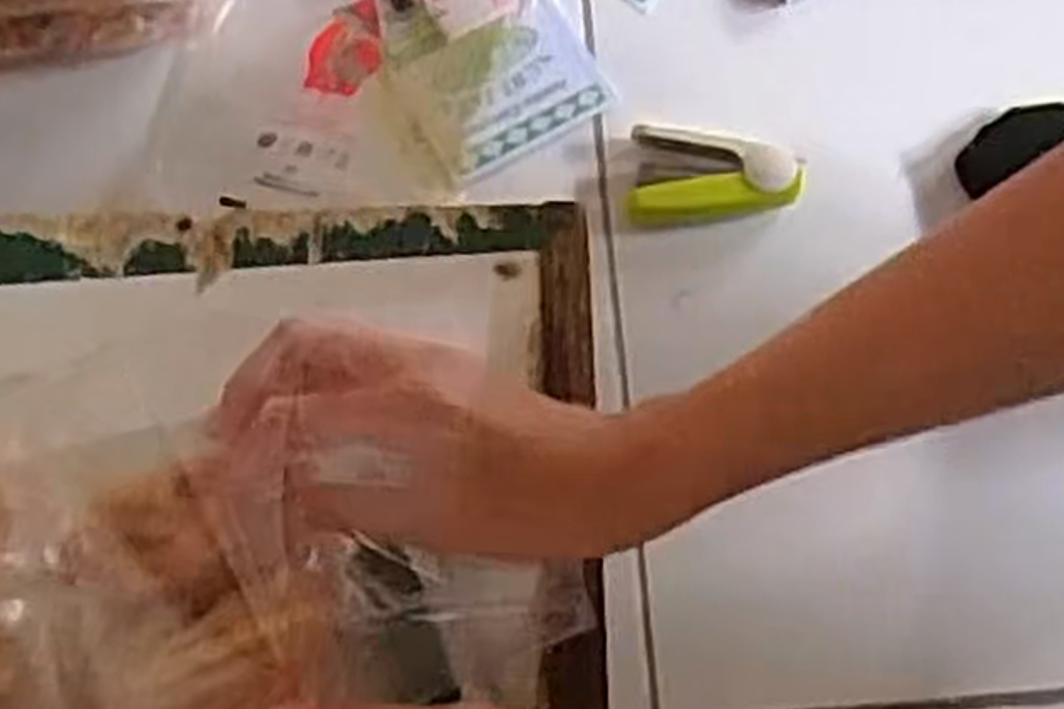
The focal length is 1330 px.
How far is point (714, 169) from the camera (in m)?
0.645
